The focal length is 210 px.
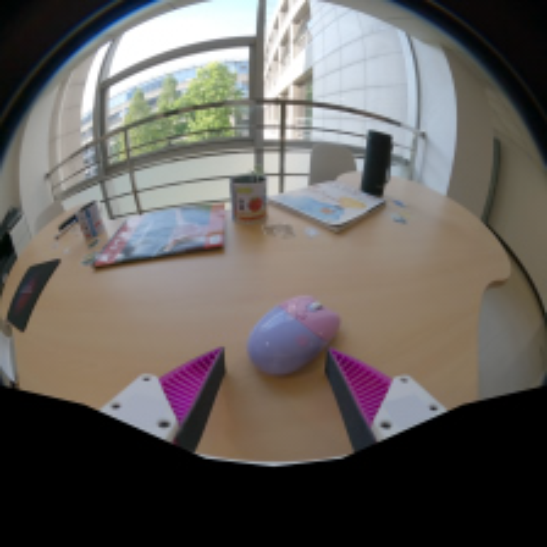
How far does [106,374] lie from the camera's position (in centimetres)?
16.0

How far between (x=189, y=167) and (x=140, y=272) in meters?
1.570

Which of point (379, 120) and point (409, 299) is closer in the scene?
point (409, 299)

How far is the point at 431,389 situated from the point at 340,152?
1.416 meters

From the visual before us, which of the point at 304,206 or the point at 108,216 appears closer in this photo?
the point at 304,206

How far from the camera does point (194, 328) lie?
225mm

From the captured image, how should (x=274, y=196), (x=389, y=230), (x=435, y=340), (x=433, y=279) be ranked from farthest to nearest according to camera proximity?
(x=274, y=196) → (x=389, y=230) → (x=433, y=279) → (x=435, y=340)

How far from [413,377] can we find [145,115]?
207.3 centimetres

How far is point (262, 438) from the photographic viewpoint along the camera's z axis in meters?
0.138

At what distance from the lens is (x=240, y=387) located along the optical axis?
6.93 inches

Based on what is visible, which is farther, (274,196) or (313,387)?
(274,196)

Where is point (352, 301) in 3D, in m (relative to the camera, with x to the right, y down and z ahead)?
(0.101, 0.037, 0.259)

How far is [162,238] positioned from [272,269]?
227mm

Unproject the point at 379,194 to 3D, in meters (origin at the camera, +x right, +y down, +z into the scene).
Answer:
(0.330, -0.245, 0.576)

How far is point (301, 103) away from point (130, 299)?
1674 millimetres

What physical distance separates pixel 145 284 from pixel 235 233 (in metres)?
0.185

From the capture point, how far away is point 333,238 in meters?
0.376

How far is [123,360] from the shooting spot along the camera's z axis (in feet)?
0.592

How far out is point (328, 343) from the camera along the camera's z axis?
0.643 feet

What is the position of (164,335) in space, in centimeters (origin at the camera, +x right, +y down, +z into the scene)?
(-12.4, 7.2, 21.4)

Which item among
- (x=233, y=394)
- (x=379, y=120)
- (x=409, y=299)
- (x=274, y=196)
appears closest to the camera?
(x=233, y=394)

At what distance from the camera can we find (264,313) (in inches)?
9.61

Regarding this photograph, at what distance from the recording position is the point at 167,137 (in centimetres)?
131.0
